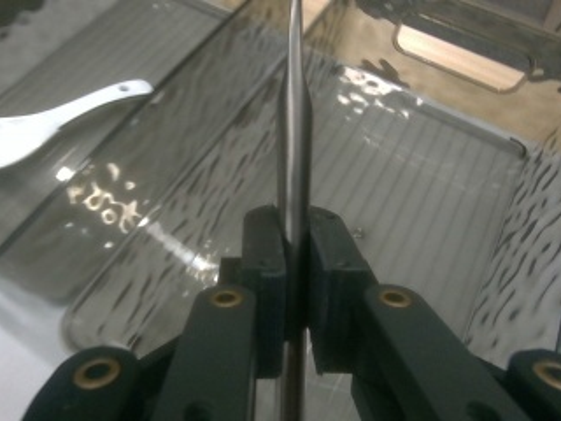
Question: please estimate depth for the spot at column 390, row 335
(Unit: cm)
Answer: approx. 6.3 centimetres

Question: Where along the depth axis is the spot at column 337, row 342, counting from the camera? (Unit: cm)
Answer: approx. 8.0 centimetres

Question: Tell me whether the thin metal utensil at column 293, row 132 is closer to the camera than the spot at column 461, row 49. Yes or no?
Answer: yes

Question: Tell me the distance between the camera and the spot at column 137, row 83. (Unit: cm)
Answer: approx. 25.9 centimetres

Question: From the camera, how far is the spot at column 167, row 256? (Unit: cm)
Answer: approx. 21.5 centimetres

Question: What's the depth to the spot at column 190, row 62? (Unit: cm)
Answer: approx. 18.9 centimetres

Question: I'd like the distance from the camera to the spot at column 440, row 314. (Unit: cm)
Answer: approx. 21.5 centimetres

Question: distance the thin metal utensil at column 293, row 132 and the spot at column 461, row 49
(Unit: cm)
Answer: approx. 20.8 centimetres

